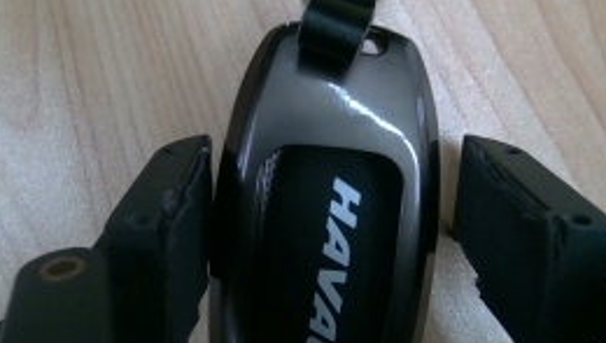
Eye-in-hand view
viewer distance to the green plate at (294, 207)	Not in this picture.
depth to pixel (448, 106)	11.0cm.
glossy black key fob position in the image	(325, 250)
